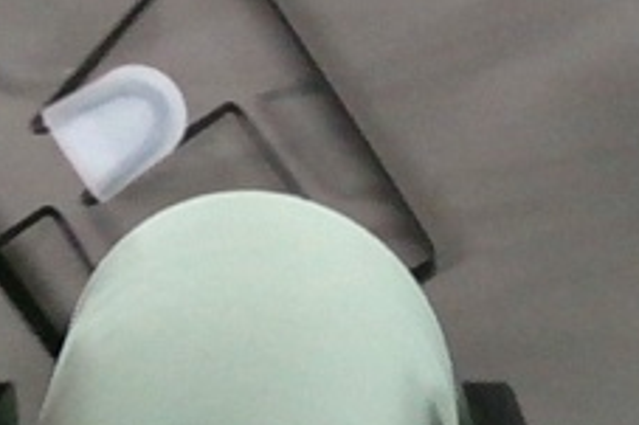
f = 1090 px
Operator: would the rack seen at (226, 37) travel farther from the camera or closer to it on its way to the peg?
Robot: closer
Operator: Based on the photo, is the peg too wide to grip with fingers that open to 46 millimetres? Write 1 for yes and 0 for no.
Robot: 0
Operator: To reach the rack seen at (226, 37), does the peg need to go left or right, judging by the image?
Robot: right
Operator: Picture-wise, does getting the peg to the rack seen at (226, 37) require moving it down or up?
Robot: up
